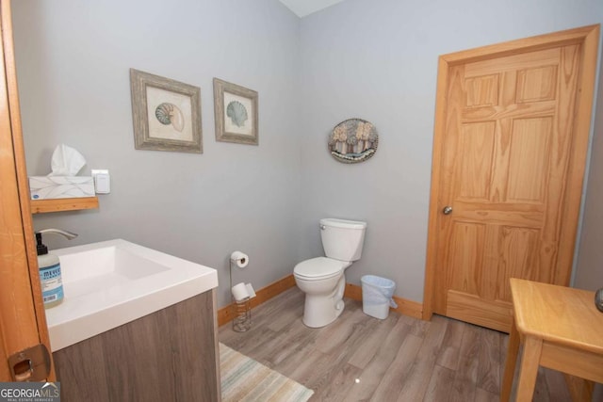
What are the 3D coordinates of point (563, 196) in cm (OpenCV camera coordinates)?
(167, -3, 173)

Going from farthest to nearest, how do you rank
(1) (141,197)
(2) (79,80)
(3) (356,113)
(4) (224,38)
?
1. (3) (356,113)
2. (4) (224,38)
3. (1) (141,197)
4. (2) (79,80)

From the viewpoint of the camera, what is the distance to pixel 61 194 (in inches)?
48.2

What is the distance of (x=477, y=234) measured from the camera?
204 centimetres

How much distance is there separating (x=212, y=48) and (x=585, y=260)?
8.62ft

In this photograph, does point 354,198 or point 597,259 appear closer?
point 597,259

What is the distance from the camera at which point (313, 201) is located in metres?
2.70

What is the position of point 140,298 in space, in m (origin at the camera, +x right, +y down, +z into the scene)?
(-0.45, 0.28, 0.77)

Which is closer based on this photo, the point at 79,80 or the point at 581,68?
the point at 79,80

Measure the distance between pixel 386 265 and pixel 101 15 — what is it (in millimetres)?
2487

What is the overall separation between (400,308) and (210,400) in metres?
1.74

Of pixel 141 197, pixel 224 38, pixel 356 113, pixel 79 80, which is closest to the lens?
pixel 79 80

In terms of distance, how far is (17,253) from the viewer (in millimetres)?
422

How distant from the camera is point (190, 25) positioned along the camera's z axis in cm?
173

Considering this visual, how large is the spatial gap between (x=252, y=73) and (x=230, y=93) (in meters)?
0.30

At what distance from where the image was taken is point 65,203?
1.23m

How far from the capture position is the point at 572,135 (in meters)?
1.68

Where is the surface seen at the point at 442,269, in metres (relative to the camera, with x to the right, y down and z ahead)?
(1.14, 0.56, 2.19)

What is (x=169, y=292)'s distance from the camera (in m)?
0.83

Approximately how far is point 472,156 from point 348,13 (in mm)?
1555

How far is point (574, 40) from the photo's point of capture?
1.61 meters

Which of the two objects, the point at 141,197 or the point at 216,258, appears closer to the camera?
the point at 141,197

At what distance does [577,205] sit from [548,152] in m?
0.37
